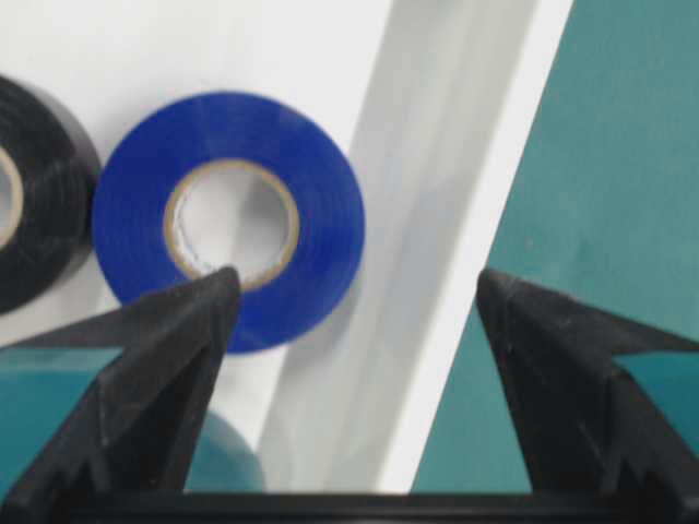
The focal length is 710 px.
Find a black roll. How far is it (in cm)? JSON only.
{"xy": [44, 218], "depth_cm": 19.1}
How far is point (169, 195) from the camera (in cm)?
19.4
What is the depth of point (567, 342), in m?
0.11
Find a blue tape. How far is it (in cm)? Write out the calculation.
Pixel: (329, 229)
Opposite edges: (109, 159), (354, 274)
Span in pixels = √((354 - 109)² + (274 - 159)²) = 271 px
True span ≈ 7.4 cm
Depth = focal length × true span / span in pixels = 710 × 7.4 / 271 = 19.4 cm
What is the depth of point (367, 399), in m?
0.20
